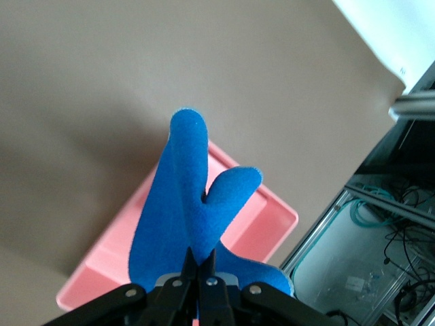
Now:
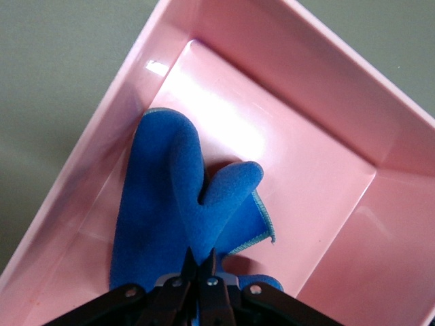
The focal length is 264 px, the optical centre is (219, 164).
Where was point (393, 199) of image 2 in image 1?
[268, 215]
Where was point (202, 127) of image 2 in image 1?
hidden
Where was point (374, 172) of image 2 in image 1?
[265, 201]
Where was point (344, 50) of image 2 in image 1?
[233, 163]
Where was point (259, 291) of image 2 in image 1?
on the gripper
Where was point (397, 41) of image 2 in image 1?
[281, 141]
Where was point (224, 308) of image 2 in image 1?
on the gripper
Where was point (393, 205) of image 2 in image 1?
[267, 217]
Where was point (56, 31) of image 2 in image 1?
[125, 126]
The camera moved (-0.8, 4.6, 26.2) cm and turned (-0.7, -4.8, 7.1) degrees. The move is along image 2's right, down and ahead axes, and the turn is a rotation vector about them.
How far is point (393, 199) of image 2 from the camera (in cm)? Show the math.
Same point in image 1: (268, 215)
Lens distortion: small
Corrected for the turn = (268, 215) rotated by (0.7, 4.8, -7.1) degrees = (297, 205)
Parallax in x = 297 − 393 = -96 px
Pixels from centre = 297 − 219 = 78 px
Depth = (focal length × move right − pixels from centre × move ahead) / parallax = (264 × (-0.8) − 78 × 26.2) / (-96) = (-211.2 − 2043.6) / (-96) = -2254.8 / (-96) = 23.5 cm
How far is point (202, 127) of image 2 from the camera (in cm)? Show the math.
Same point in image 1: hidden, so can't triangulate
Depth ≈ 22.1 cm
